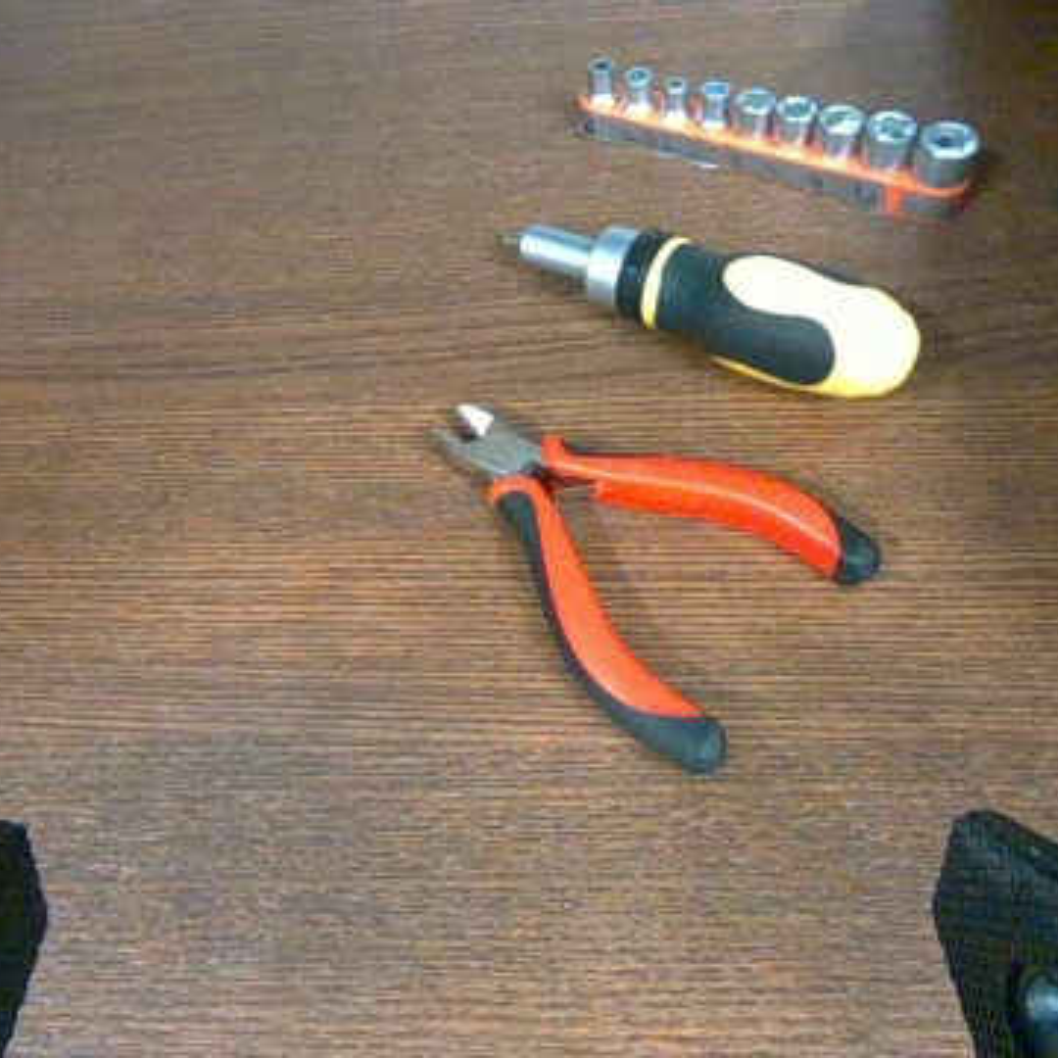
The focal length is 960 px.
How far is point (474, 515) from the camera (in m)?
0.24
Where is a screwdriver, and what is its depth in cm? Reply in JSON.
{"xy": [803, 327], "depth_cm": 22.5}
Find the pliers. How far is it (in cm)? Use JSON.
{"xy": [724, 495], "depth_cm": 22.1}
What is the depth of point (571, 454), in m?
0.23
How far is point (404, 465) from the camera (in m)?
0.25
